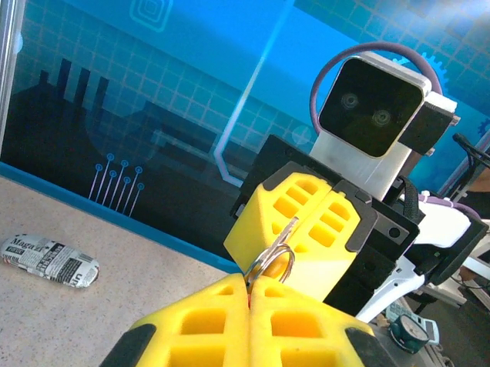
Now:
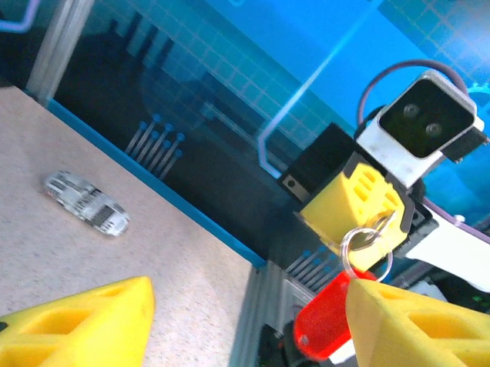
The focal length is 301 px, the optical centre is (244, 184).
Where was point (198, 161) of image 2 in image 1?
[162, 190]
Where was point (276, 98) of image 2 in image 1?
[221, 110]
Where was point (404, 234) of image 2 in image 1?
moved
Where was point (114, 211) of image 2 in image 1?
[81, 262]
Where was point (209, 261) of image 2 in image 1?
[193, 287]
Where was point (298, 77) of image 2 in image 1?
[237, 86]
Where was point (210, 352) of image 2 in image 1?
out of view
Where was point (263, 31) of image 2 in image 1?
[191, 50]
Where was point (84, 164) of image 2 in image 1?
[44, 220]
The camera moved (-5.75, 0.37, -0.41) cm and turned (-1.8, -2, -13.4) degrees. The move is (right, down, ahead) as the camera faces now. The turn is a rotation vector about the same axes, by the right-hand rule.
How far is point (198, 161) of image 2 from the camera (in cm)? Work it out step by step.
Match in image 1: (162, 190)
Lens distortion: small
Corrected for the turn = (162, 190) rotated by (1.8, 2, 13.4) degrees = (175, 163)
Disparity in x = 175 - 198 = -23 px
Pixels from centre = 175 - 244 = -69 px
Depth = (focal length · move right - pixels from centre · move ahead) / disparity = (301 · (-5.75) - (-69) · (-0.41)) / (-23) = (-1730.75 - 28.29) / (-23) = -1759.04 / (-23) = 76.5 cm
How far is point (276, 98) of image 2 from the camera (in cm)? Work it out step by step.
Match in image 1: (221, 110)
Lens distortion: small
Corrected for the turn = (221, 110) rotated by (1.8, 2, 13.4) degrees = (250, 98)
Disparity in x = 250 - 276 = -26 px
Pixels from centre = 250 - 244 = 6 px
Depth = (focal length · move right - pixels from centre · move ahead) / disparity = (301 · (-5.75) - 6 · (-0.41)) / (-26) = (-1730.75 - (-2.46)) / (-26) = -1728.29 / (-26) = 66.5 cm
